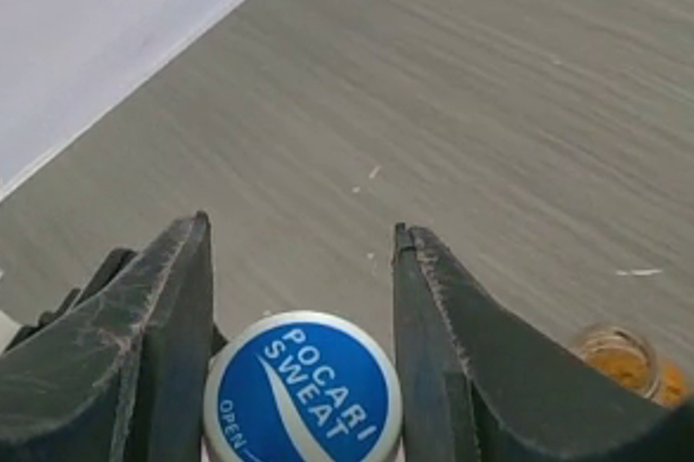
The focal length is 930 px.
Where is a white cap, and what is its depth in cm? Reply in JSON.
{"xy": [301, 394], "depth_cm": 13.0}
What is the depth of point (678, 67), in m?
0.59
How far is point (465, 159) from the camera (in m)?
0.60
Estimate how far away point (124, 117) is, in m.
0.75
